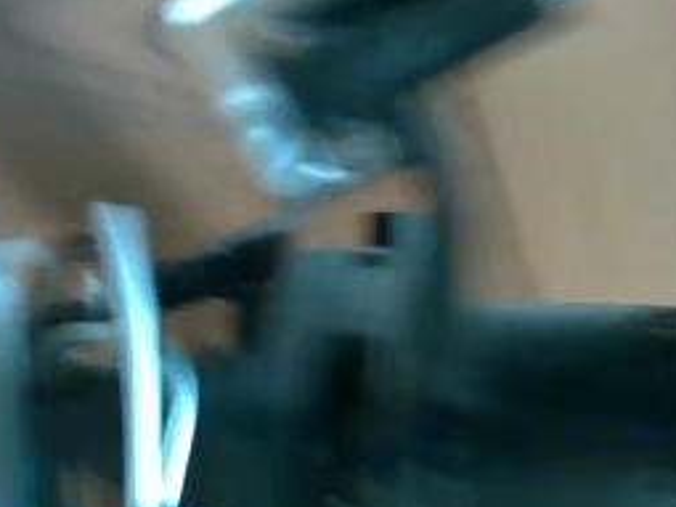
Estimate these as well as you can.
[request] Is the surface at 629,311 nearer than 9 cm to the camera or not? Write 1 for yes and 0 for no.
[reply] 0
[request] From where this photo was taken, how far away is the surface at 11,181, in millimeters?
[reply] 422 mm.
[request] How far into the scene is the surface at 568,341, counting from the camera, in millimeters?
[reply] 167 mm.
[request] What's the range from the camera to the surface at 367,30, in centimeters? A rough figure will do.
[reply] 13 cm.
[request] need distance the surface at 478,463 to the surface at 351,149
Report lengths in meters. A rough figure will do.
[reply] 0.06 m.
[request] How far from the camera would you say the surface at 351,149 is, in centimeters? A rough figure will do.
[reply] 14 cm.
